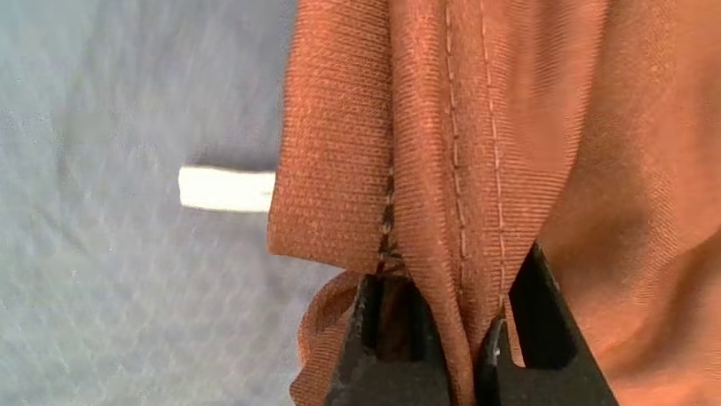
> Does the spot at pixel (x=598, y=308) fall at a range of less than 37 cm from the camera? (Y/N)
Y
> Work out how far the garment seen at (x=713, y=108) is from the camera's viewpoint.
17.6 cm
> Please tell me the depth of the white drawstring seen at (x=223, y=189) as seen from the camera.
18.3 cm
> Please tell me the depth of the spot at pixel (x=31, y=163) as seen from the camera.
17.6 cm
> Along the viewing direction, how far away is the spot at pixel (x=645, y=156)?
16.5 cm
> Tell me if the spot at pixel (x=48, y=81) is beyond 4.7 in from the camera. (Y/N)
Y
